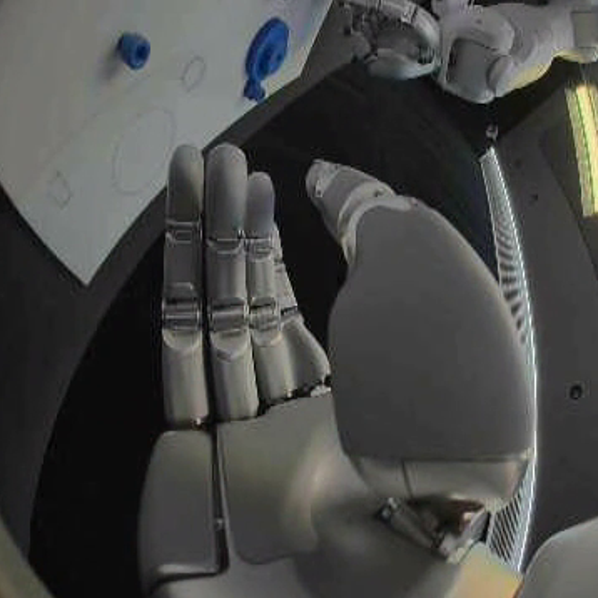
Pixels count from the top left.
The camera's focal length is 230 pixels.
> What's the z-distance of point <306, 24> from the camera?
8.2 inches
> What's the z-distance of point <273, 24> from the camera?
6.0 inches
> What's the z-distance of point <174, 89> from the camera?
5.0 inches
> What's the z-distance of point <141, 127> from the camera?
4.8 inches
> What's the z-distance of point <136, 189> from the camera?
6.4 inches
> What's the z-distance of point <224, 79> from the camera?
6.6 inches
